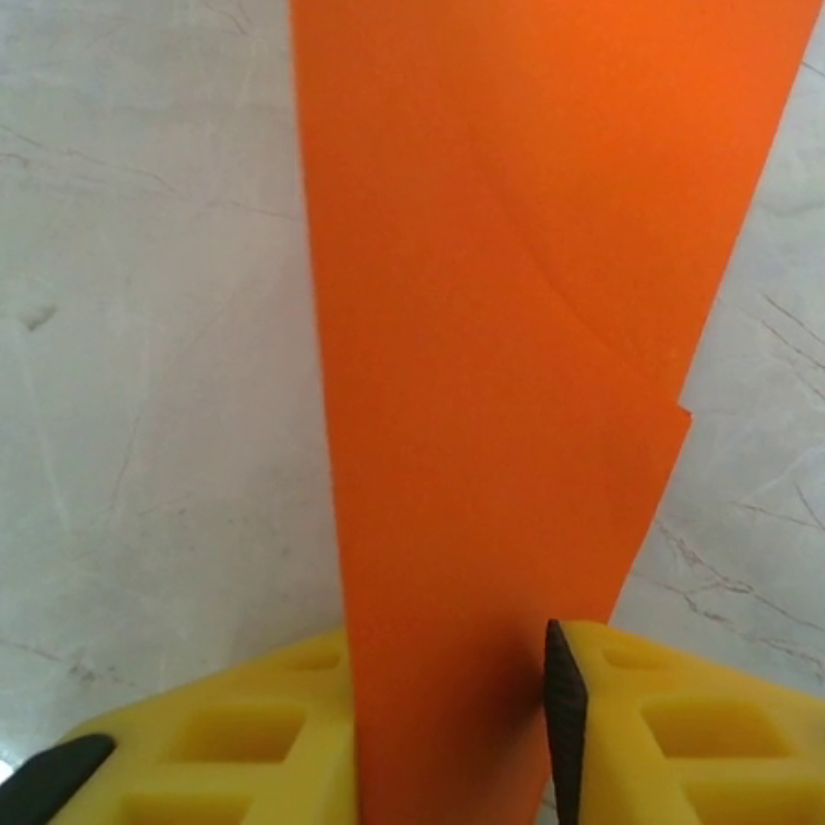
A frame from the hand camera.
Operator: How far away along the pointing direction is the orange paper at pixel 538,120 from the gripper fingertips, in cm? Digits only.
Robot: 5.5
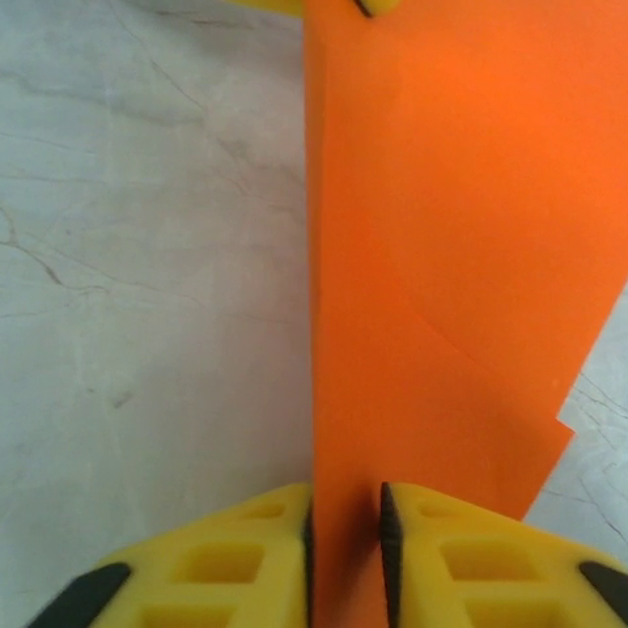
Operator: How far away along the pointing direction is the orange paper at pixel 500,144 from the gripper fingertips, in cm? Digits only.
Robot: 8.2
